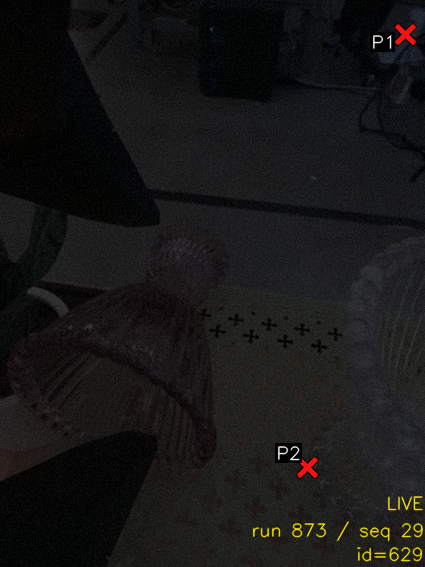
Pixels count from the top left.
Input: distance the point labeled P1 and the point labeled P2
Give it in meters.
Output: 3.20
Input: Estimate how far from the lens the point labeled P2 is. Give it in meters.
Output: 0.15
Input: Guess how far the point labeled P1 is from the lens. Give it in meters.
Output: 2.55
